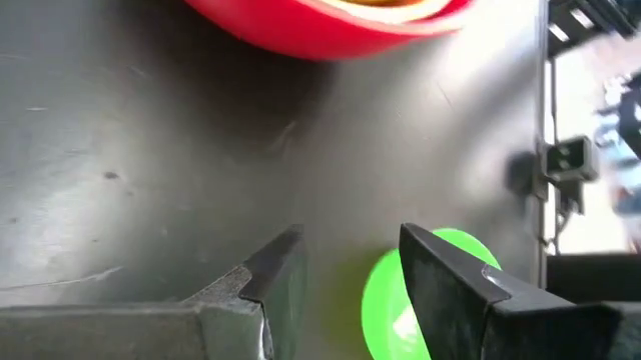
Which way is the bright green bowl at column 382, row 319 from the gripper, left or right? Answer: right
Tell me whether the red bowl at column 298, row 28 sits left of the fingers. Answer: yes
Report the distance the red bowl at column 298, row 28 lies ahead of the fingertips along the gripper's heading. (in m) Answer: 0.072 m
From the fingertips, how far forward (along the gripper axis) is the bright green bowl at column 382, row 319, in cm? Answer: 7.6 cm
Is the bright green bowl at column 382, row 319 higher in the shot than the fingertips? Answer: no
